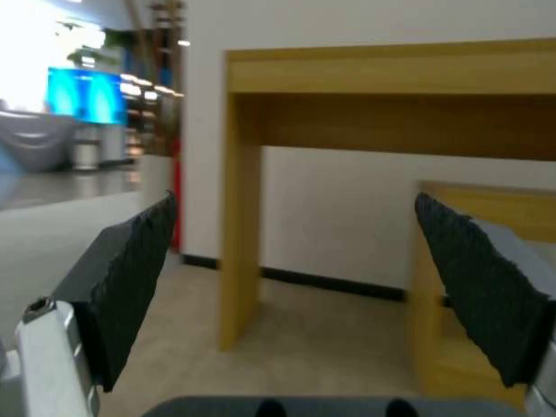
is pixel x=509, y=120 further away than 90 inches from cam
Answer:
No.
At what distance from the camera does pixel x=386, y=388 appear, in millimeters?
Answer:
878 millimeters.
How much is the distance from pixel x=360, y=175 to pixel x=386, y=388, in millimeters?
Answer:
771 millimeters.
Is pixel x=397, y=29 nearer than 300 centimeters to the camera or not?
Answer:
Yes.
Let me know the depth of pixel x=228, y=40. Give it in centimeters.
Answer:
151.8 centimeters.
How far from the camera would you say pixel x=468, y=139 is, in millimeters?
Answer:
1024 millimeters.
